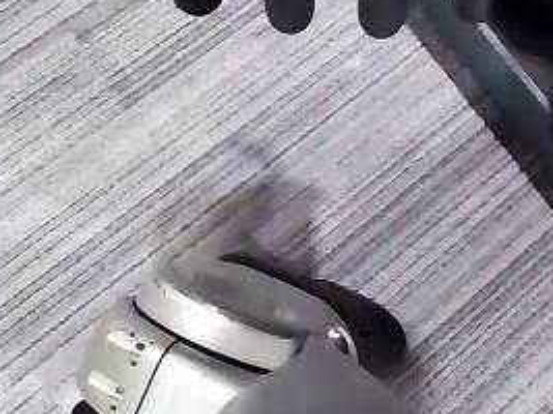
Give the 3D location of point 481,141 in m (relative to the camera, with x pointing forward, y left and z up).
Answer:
(0.564, -0.192, 0.061)

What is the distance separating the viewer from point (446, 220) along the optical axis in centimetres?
55.7

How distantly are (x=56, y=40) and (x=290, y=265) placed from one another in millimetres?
284

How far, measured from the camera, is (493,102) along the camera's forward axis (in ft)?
1.856

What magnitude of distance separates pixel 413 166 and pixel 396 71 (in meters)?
0.091

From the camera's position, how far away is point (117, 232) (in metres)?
0.559

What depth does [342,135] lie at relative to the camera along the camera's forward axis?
0.564 meters

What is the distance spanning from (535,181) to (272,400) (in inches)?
17.62

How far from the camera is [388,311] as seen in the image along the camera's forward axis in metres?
0.549

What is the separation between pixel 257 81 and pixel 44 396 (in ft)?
1.039

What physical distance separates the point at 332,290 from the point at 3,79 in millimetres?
336

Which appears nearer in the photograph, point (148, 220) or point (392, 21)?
point (392, 21)

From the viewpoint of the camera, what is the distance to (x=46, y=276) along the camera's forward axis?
55.7 centimetres

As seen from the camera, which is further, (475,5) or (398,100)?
(398,100)

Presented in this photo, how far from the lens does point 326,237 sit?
55.6 centimetres

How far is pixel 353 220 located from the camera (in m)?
0.557

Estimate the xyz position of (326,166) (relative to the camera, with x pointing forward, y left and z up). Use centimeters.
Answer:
(56.2, -4.6, 3.7)

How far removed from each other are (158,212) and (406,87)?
25.0cm

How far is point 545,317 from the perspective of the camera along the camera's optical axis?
547 mm

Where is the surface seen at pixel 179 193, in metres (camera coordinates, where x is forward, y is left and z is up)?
(0.561, 0.082, 0.013)

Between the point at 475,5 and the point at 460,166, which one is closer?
the point at 475,5
